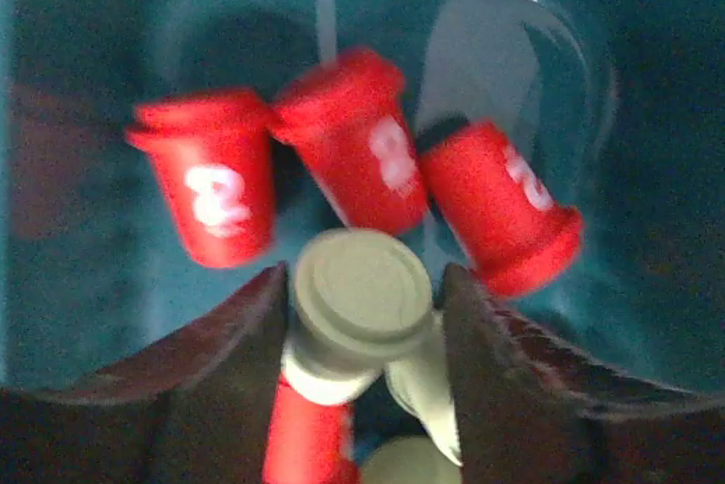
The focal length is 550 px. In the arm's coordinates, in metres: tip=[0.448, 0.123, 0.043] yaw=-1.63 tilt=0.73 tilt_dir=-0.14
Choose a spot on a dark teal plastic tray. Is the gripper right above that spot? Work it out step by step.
Dark teal plastic tray: pixel (626, 21)
Where the gripper would land: (352, 280)
Gap right in the image ≈ 0.077 m
Gap up in the image ≈ 0.071 m
Image right, in the arm's axes = (cos(yaw), sin(yaw)) = (cos(-1.63), sin(-1.63)) = (-0.059, -0.998)
Image up, in the arm's axes = (-sin(yaw), cos(yaw)) = (0.998, -0.059)
Move = gap right · image right + gap up · image up = 0.077 · (-0.059, -0.998) + 0.071 · (0.998, -0.059) = (0.066, -0.081) m
Target = tip + move = (0.448, 0.123) + (0.066, -0.081) = (0.514, 0.042) m
Distance to move = √(0.066² + (-0.081)²) = 0.104 m
Lined up (within 0.02 m)? 0.104 ≥ 0.02, so no
